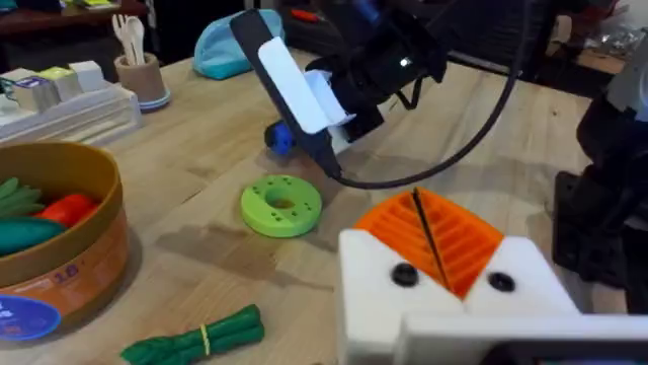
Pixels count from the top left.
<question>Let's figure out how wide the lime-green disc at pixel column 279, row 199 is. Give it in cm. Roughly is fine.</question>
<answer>9 centimetres</answer>
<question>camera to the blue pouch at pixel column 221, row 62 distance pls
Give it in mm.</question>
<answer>668 millimetres</answer>
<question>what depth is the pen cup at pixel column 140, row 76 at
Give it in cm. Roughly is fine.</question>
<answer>53 centimetres</answer>
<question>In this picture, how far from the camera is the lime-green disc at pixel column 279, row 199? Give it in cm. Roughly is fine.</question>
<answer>42 centimetres</answer>
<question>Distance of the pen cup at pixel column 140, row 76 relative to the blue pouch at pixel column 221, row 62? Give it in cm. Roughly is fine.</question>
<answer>17 centimetres</answer>
